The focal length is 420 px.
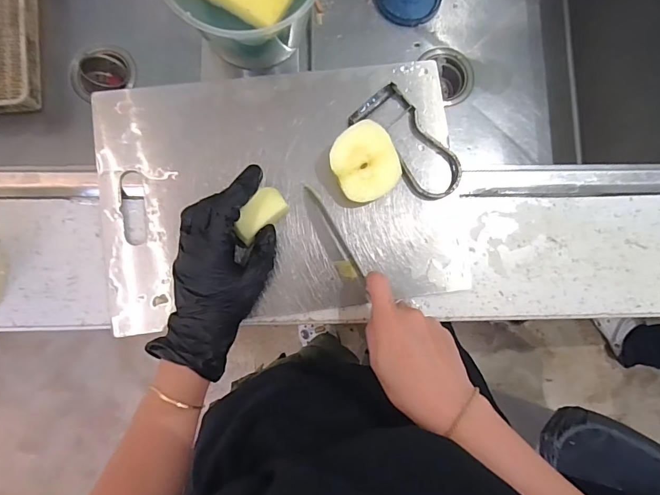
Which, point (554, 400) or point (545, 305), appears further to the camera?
point (554, 400)

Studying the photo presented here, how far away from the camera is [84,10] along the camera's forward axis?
0.721 meters

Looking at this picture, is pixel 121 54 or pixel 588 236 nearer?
pixel 588 236

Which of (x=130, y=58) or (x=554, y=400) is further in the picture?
(x=554, y=400)

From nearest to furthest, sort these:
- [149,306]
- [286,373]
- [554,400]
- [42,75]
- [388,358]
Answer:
[388,358] < [149,306] < [286,373] < [42,75] < [554,400]

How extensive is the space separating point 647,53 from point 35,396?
150.7 cm

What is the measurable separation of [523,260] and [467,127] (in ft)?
1.273

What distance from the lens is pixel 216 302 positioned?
1.109ft

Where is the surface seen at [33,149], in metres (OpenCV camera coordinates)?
(-0.500, -0.166, 0.709)

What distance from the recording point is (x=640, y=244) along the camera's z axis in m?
0.405

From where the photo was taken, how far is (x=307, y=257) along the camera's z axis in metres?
0.391

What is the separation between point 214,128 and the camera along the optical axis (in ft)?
1.289

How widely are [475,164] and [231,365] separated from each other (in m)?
0.828

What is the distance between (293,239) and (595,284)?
29.5 cm

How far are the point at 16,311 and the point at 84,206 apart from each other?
109 mm

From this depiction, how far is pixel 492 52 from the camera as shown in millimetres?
712

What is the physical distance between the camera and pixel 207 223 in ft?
1.084

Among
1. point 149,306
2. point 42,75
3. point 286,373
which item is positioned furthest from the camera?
point 42,75

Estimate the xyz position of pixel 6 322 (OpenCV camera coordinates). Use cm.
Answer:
(-29.0, 6.7, 38.1)

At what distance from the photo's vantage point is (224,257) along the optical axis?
33.1 cm

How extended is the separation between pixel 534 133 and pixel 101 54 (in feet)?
2.455

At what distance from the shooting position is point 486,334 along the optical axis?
3.767ft

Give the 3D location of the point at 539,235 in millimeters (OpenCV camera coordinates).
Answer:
(207, -12, 404)
